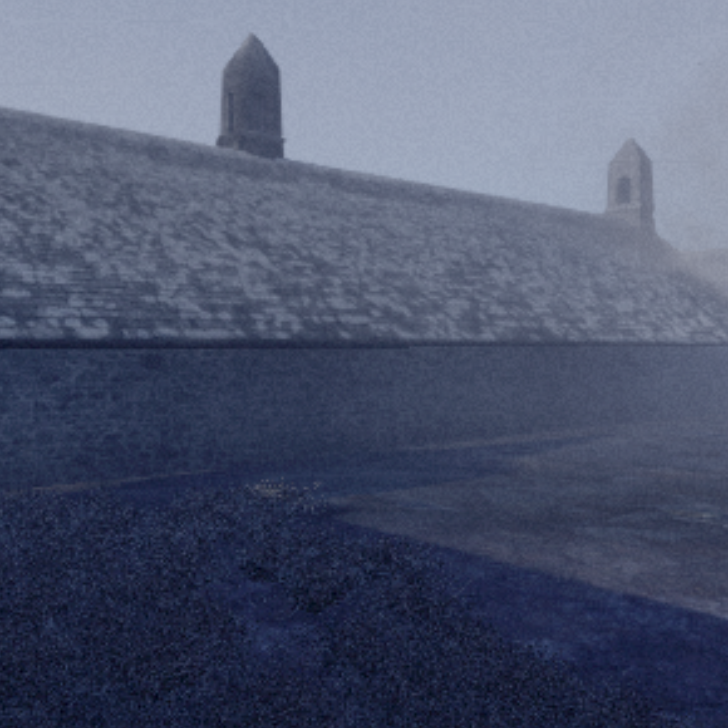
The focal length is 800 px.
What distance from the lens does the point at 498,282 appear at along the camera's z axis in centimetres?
2777

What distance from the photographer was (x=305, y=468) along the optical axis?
710 inches

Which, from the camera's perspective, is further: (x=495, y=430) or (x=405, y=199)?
(x=405, y=199)

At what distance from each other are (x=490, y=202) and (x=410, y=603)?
28.5 meters

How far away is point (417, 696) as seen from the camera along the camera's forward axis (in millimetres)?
5461

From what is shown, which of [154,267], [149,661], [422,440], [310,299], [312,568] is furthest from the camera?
[422,440]

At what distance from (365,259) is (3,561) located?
55.1ft

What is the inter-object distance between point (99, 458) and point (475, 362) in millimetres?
11870

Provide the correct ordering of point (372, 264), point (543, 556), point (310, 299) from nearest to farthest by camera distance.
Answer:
1. point (543, 556)
2. point (310, 299)
3. point (372, 264)

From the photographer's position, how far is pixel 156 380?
1684 cm

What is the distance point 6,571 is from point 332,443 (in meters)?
12.4

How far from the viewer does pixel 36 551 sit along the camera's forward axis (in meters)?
9.15

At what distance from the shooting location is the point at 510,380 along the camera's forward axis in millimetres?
25045

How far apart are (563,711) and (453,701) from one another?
86 centimetres

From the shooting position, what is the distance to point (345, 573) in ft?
29.2

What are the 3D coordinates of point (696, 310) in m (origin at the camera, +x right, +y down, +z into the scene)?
(14.06, -2.35, 35.73)

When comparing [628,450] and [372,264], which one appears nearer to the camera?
[628,450]

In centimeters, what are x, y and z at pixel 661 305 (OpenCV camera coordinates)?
(1201, -245, 3401)

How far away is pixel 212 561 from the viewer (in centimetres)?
932

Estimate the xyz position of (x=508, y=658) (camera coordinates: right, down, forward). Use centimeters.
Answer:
(104, 219, 614)

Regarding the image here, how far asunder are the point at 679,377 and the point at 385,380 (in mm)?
15602

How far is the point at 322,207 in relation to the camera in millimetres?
26177

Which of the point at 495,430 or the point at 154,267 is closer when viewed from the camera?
the point at 154,267
